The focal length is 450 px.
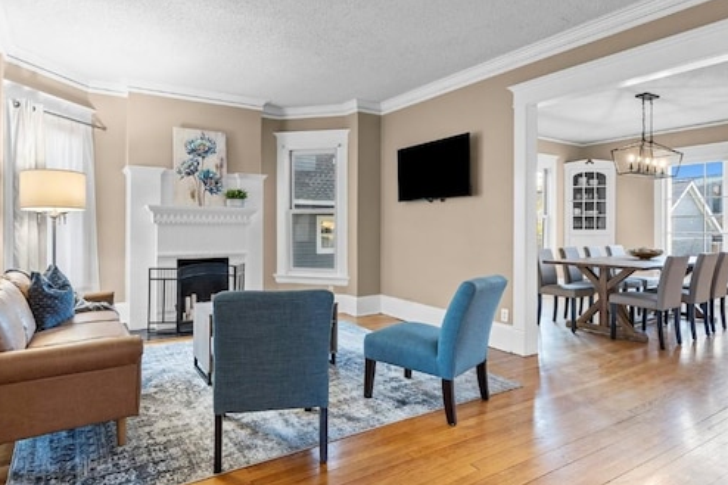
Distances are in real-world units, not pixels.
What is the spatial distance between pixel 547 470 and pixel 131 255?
4366 millimetres

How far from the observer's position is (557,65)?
3.90 m

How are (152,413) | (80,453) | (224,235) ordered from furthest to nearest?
(224,235) → (152,413) → (80,453)

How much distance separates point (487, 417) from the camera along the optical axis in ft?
9.71

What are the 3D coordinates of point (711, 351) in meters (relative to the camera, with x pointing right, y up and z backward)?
(3.24, -1.01, -4.60)

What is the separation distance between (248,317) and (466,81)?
11.9 feet

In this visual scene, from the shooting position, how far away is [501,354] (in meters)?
4.35

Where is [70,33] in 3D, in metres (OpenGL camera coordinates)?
(-2.45, 1.74, -3.47)

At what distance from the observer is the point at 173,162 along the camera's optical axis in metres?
5.03

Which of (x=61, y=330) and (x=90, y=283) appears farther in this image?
(x=90, y=283)

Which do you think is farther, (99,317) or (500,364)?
(500,364)

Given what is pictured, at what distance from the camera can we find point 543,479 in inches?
90.1

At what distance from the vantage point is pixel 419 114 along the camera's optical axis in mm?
5370

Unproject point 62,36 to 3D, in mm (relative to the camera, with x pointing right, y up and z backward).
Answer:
(-2548, 1743, -3525)

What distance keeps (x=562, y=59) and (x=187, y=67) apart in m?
3.47

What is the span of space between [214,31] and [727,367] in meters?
5.08

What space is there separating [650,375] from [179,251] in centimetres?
463

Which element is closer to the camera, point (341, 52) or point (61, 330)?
point (61, 330)

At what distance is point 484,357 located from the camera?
3.19m

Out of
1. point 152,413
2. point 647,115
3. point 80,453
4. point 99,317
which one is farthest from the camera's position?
point 647,115

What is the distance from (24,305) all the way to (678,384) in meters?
4.66

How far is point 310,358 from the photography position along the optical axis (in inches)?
91.3

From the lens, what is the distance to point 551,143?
7.90 m
